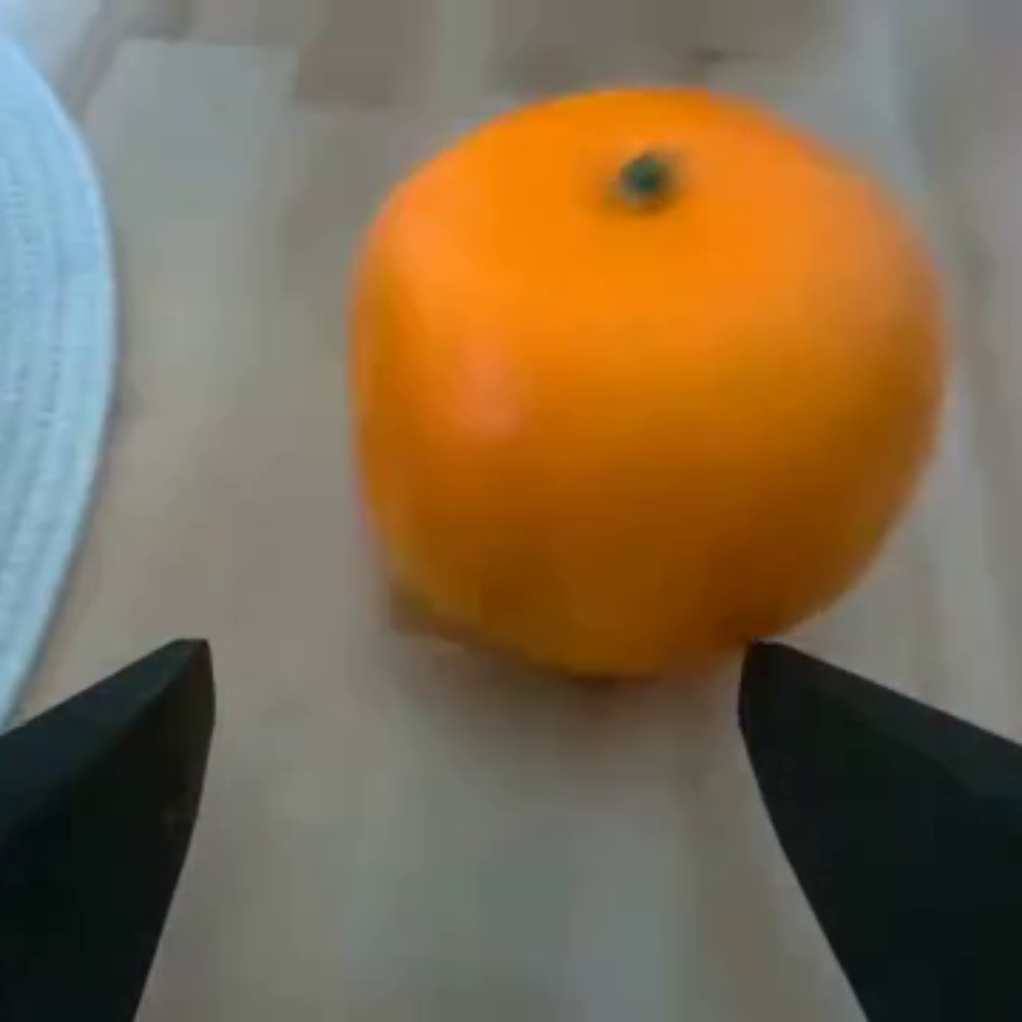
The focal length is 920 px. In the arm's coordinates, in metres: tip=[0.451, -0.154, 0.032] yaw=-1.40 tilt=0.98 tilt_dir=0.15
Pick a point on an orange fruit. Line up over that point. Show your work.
Orange fruit: at (651, 339)
Where the gripper would land: (462, 761)
Error right in the image ~ 0.015 m
Error up in the image ~ 0.023 m
Image right, in the arm's axes = (cos(yaw), sin(yaw)) = (cos(-1.40), sin(-1.40)) = (0.170, -0.985)
Image up, in the arm's axes = (-sin(yaw), cos(yaw)) = (0.985, 0.170)
Move = error right * image right + error up * image up = 0.015 * (0.170, -0.985) + 0.023 * (0.985, 0.170) = (0.025, -0.011) m
Target = tip + move = (0.451, -0.154) + (0.025, -0.011) = (0.476, -0.165) m
Distance to move = sqrt(0.025**2 + (-0.011)**2) = 0.027 m
Lined up before the move (within 0.02 m)? 0.027 >= 0.02, so no
